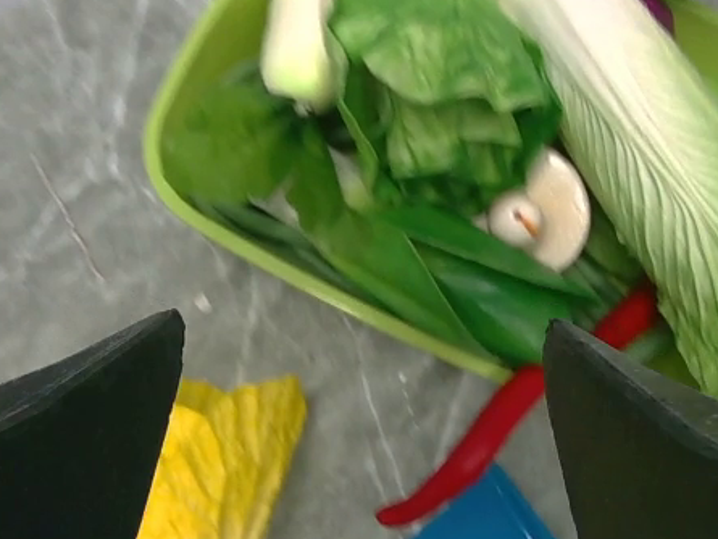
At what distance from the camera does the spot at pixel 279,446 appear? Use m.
around 0.323 m
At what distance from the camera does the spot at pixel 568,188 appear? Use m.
around 0.341 m
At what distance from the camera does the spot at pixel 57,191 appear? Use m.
around 0.428 m
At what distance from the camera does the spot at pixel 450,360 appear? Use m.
around 0.325 m
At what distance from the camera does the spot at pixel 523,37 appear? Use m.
around 0.315 m
